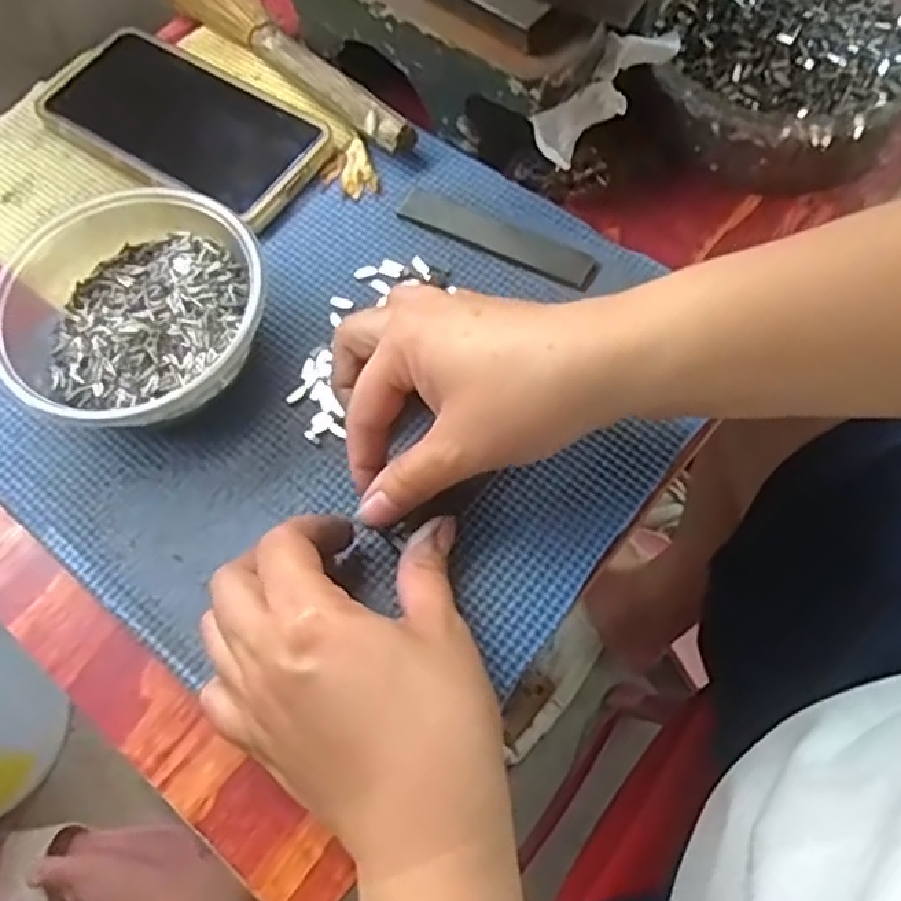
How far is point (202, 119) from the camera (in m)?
0.41
